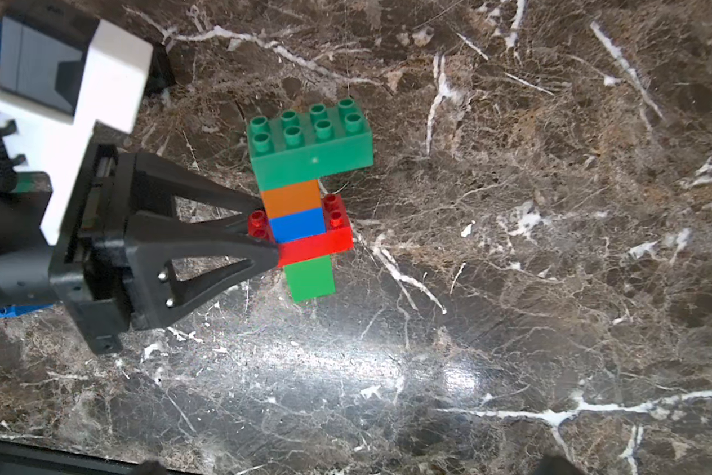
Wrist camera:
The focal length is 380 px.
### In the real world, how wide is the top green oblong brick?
Something like 3.5 centimetres.

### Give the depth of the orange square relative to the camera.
It's roughly 21.3 centimetres from the lens.

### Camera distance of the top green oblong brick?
Its depth is about 19.7 centimetres.

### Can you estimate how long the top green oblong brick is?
6.3 centimetres.

